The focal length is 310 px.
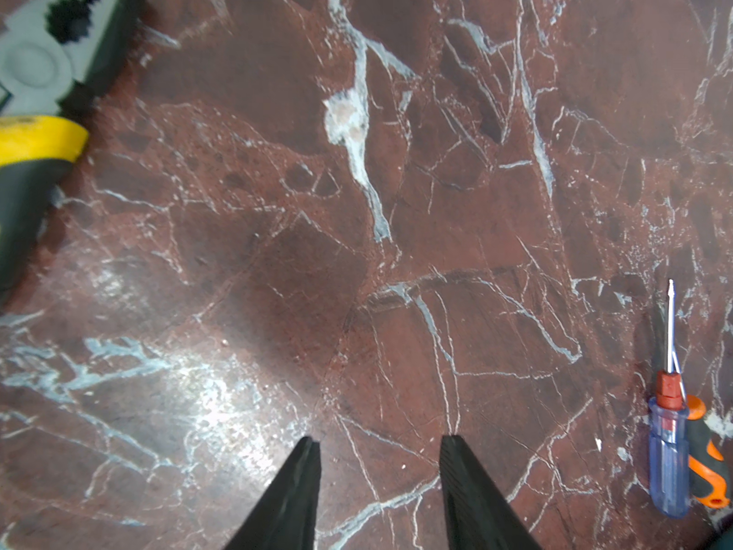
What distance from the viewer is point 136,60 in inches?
4.77

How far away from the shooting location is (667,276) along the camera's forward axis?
0.206 metres

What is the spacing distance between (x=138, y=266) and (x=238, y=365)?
5.6cm

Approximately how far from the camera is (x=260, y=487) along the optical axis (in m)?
0.149

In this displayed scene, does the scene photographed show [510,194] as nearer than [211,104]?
No

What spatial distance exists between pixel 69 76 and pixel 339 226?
102 mm

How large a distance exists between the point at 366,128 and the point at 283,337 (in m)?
0.099

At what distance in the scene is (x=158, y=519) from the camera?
139 millimetres

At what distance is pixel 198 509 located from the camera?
0.143m

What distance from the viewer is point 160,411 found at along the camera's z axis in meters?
0.135

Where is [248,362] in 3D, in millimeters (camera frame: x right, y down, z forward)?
(-53, 37, 142)

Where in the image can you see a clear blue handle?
(665, 453)

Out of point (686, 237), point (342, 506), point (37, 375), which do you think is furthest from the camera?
point (686, 237)

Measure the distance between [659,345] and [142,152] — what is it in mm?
323

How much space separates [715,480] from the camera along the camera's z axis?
0.666ft

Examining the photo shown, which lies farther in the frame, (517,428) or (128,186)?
(517,428)

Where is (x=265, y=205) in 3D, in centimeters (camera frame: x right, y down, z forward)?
(-4.4, -2.9, 13.7)

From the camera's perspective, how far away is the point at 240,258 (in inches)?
5.39
